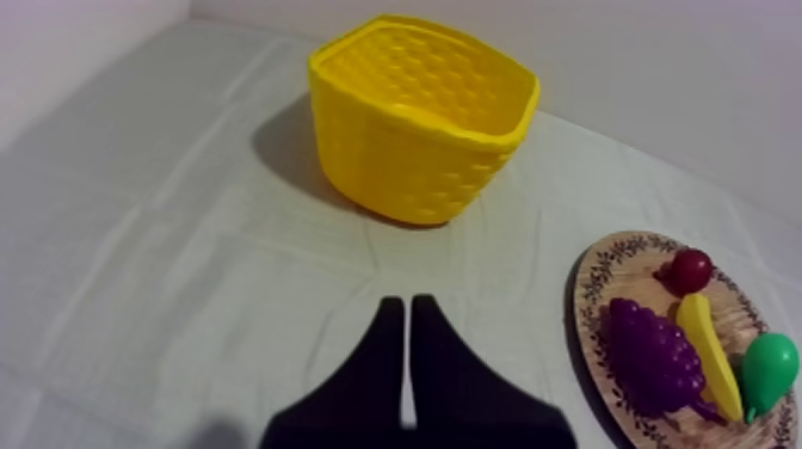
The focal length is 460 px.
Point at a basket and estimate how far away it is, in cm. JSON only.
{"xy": [424, 98], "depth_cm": 54.4}
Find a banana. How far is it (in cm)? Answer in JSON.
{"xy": [695, 318], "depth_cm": 37.5}
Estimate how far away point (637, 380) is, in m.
0.322
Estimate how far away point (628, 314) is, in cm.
35.5
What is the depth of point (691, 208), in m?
0.611
